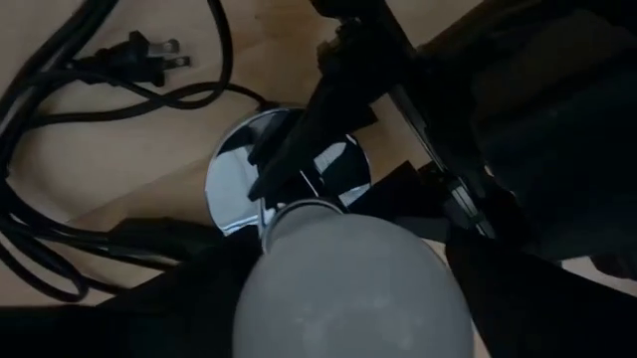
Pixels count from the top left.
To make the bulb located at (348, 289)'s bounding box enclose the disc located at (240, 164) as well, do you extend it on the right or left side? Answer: left
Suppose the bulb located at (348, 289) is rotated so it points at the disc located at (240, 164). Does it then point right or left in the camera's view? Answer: left
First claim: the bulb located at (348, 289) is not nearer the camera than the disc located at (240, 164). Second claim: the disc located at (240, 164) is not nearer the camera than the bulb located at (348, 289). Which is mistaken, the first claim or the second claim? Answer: the first claim
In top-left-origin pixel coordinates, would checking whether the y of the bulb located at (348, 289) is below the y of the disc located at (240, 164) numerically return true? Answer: no
